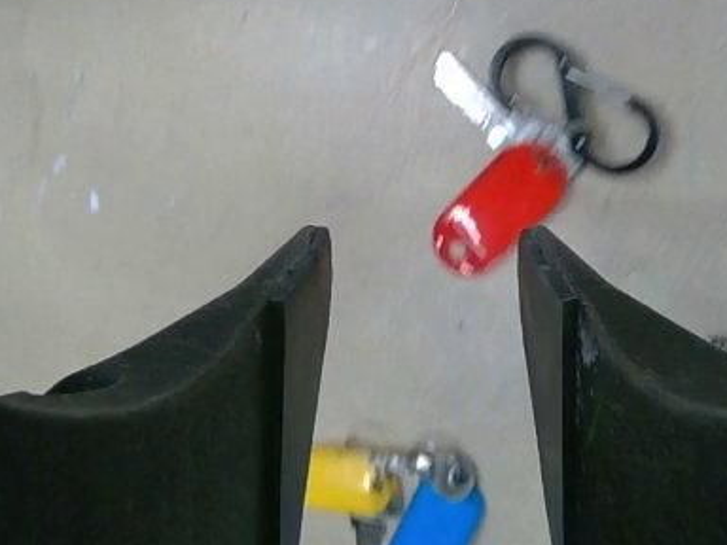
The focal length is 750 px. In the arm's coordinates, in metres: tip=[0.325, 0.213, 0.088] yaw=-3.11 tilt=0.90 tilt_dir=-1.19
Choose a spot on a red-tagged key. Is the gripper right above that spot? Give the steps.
Red-tagged key: pixel (519, 190)
Where the gripper would land: (522, 202)
Error right in the picture ≈ -0.002 m
Error up in the picture ≈ 0.003 m
Picture right, in the arm's axes = (cos(yaw), sin(yaw)) = (cos(-3.11), sin(-3.11)) = (-1.000, -0.032)
Picture up, in the arm's axes = (-sin(yaw), cos(yaw)) = (0.032, -1.000)
Move = error right * picture right + error up * picture up = -0.002 * (-1.000, -0.032) + 0.003 * (0.032, -1.000) = (0.002, -0.003) m
Goal = tip + move = (0.325, 0.213) + (0.002, -0.003) = (0.327, 0.210) m
Distance to move = sqrt(0.002^2 + (-0.003)^2) = 0.004 m
Lined up (within 0.02 m)? 0.004 < 0.02, so yes
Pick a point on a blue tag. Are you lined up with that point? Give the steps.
Blue tag: pixel (436, 530)
Where the gripper would land: (522, 202)
Error right in the picture ≈ -0.028 m
Error up in the picture ≈ -0.106 m
Picture right, in the arm's axes = (cos(yaw), sin(yaw)) = (cos(-3.11), sin(-3.11)) = (-1.000, -0.032)
Picture up, in the arm's axes = (-sin(yaw), cos(yaw)) = (0.032, -1.000)
Move = error right * picture right + error up * picture up = -0.028 * (-1.000, -0.032) + (-0.106) * (0.032, -1.000) = (0.025, 0.107) m
Goal = tip + move = (0.325, 0.213) + (0.025, 0.107) = (0.350, 0.320) m
Distance to move = sqrt(0.025^2 + 0.107^2) = 0.110 m
Lined up (within 0.02 m)? 0.110 >= 0.02, so no
